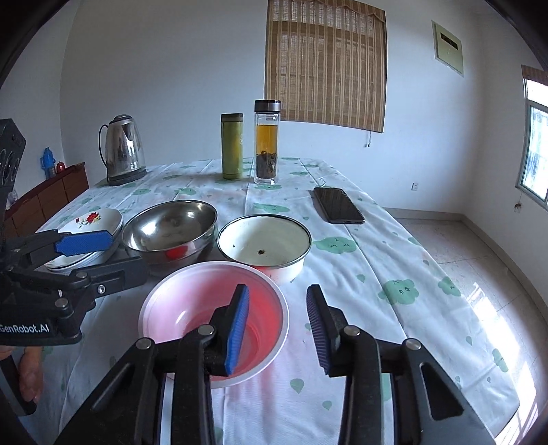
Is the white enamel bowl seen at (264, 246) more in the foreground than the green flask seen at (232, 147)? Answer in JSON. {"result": true}
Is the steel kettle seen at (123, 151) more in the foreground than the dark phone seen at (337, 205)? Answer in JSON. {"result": false}
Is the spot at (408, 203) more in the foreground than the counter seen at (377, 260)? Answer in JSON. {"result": false}
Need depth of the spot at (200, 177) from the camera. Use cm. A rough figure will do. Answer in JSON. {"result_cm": 58}
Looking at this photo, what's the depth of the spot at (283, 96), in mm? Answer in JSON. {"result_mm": 1559}
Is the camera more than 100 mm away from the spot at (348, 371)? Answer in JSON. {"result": false}
